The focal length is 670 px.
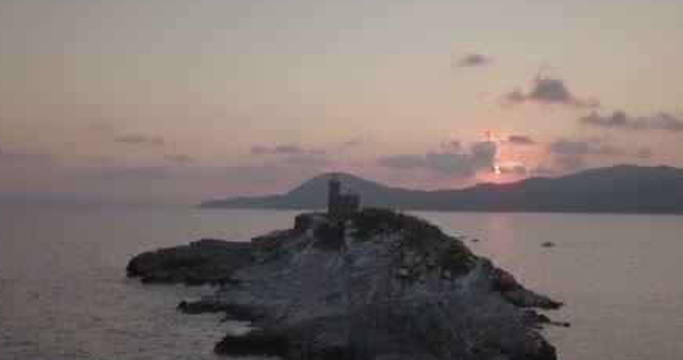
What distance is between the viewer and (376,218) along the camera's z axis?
196ft

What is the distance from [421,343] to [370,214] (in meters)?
27.4

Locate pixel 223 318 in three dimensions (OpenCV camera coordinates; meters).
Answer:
(-10.30, 12.18, 58.40)

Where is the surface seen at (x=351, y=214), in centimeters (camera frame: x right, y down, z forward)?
(97, 332, 6391)

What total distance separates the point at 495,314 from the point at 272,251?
3208 centimetres

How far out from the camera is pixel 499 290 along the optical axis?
70.6 meters

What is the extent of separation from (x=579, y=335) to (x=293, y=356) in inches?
1185

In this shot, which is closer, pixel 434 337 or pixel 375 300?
pixel 434 337

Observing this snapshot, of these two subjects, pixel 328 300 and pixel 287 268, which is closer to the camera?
pixel 328 300

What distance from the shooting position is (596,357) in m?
46.4

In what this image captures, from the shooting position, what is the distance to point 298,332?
151 feet

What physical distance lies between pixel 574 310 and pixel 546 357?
26.0 m

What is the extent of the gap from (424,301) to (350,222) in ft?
77.1

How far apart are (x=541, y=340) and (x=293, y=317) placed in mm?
18385

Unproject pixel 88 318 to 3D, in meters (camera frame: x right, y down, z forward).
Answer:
(-21.99, 12.09, 58.10)

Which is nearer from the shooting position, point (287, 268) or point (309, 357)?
point (309, 357)

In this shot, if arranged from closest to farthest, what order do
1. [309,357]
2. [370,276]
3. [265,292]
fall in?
1. [309,357]
2. [370,276]
3. [265,292]

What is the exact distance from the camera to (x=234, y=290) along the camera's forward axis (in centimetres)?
6480

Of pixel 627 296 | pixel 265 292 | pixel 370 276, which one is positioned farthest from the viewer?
pixel 627 296

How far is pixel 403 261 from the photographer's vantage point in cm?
5264

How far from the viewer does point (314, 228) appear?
6498cm

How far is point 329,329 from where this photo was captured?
44.9 metres

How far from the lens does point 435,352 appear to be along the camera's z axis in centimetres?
3419
